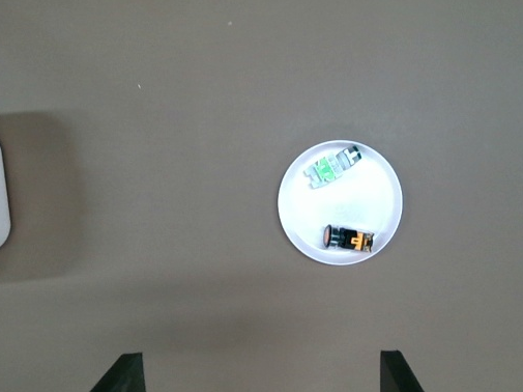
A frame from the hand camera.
Operator: I'm about to grab the plate at <362, 201>. How wide is it?
Robot: 7.3 in
Operator: depth from camera for the plate at <362, 201>
Robot: 24.0 in
